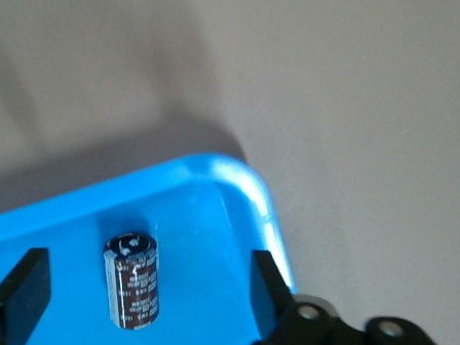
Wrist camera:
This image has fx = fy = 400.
From one end to the other, the capacitor is roughly 5.4 cm.
The width across the capacitor works out to 2.8 cm.
The distance from the camera to the capacitor is 21.7 cm.
